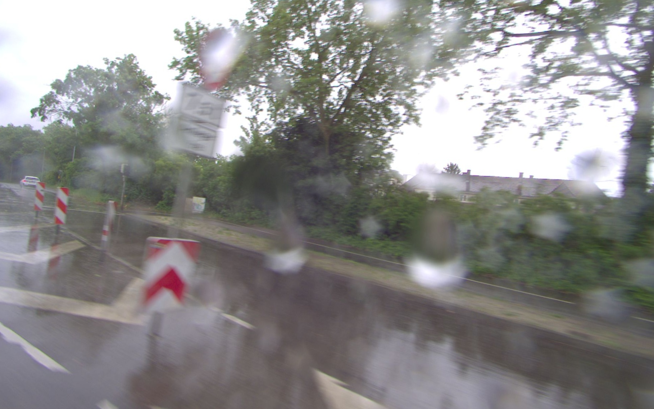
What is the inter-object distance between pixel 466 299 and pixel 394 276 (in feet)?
7.75

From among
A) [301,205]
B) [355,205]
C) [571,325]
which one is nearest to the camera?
[571,325]

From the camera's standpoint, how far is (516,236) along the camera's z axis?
11.8 m

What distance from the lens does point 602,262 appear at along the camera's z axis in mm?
9892

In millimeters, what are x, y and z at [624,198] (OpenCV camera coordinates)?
(8320, -163, 9963)

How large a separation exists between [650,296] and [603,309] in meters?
1.68

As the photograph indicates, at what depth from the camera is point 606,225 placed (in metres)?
10.7

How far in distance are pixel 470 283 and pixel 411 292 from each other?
309cm

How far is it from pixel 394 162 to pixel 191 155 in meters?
15.3

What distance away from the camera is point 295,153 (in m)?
19.4

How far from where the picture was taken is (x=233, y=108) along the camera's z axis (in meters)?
3.82

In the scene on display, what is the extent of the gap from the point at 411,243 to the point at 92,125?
94.8 feet

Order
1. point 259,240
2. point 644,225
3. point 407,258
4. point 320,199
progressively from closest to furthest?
point 644,225 → point 407,258 → point 259,240 → point 320,199

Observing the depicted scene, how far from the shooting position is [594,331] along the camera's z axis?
624 centimetres

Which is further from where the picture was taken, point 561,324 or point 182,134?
point 561,324

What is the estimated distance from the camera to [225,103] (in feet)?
12.7

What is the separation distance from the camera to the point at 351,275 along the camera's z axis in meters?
9.29

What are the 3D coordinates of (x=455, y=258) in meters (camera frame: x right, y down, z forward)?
(4.74, 1.91, 13.04)

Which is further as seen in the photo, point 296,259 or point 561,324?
point 296,259

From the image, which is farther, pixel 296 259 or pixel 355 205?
pixel 355 205

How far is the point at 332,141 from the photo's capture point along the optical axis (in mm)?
19954

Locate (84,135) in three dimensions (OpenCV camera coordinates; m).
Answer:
(-21.83, -5.97, 32.08)

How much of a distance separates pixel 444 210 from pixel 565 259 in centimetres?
468
